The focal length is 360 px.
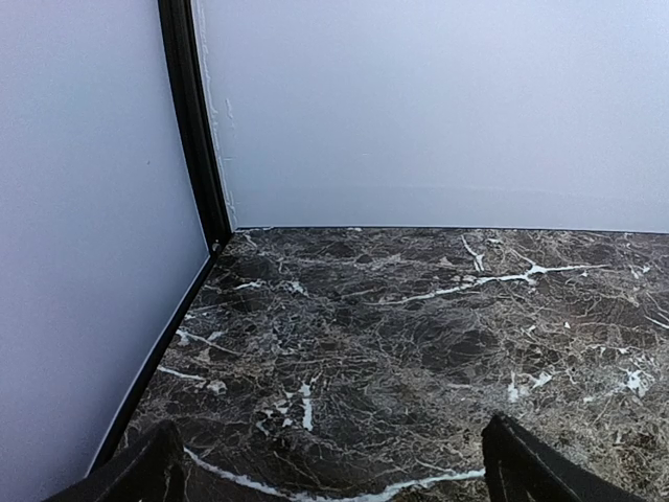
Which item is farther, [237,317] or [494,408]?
[237,317]

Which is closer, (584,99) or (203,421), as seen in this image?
(203,421)

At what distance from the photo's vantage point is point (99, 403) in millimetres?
239

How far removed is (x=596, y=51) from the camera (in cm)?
30.2

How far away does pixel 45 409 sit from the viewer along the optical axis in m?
0.184

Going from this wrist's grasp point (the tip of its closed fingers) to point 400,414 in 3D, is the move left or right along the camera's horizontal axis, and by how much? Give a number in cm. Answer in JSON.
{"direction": "right", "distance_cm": 4.8}

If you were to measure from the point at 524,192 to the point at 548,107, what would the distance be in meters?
0.117

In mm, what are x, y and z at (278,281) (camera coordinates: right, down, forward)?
(-48, 30, 358)

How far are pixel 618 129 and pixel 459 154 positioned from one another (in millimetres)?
236

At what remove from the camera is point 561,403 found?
20.5cm

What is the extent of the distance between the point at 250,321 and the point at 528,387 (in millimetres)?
237

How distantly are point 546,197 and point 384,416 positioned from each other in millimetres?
367

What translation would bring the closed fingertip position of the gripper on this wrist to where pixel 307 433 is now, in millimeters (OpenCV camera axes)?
(-14, 65, 123)

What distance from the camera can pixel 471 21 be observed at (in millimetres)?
319

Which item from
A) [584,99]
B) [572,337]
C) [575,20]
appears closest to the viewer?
[572,337]

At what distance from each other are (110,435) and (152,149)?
0.948 feet

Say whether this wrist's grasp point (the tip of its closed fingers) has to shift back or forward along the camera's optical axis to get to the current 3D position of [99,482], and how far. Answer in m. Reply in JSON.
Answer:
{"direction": "back", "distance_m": 0.037}

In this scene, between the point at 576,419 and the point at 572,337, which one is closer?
the point at 576,419

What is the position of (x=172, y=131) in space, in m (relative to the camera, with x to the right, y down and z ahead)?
(-0.186, -0.147, 0.392)

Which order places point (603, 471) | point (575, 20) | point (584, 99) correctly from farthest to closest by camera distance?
point (584, 99) → point (575, 20) → point (603, 471)

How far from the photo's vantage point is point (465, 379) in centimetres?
23.9

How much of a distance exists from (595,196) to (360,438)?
446mm

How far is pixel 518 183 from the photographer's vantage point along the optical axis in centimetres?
41.0

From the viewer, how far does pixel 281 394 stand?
244 millimetres

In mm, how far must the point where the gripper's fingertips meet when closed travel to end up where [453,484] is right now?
137

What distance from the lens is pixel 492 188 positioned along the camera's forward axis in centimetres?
41.9

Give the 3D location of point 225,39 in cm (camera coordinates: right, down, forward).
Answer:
(-12.0, -25.3, 36.3)
